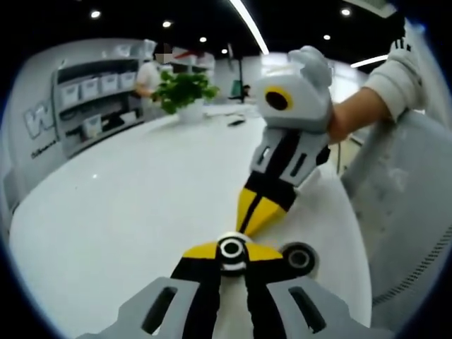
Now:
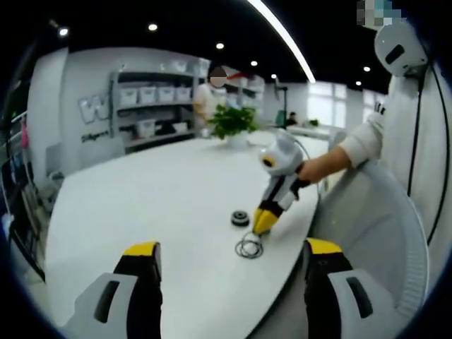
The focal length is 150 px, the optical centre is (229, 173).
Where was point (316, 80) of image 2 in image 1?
[270, 52]
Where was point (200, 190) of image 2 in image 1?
[140, 193]
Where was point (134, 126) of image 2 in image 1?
[81, 127]
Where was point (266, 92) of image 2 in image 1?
[218, 68]
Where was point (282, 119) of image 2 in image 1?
[238, 89]
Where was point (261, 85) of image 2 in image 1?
[211, 61]
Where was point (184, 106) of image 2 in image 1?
[131, 94]
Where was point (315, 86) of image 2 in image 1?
[269, 58]
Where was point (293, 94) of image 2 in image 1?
[247, 67]
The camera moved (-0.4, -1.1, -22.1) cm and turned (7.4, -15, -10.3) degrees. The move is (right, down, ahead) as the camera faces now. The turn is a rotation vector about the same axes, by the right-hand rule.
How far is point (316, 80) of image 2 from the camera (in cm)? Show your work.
Match in image 1: (270, 52)
Lens distortion: too large to triangulate
Depth by eye ≈ 368.6 cm
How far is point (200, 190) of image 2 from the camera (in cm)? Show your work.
Match in image 1: (140, 193)
Lens distortion: too large to triangulate
Depth by eye ≈ 48.3 cm
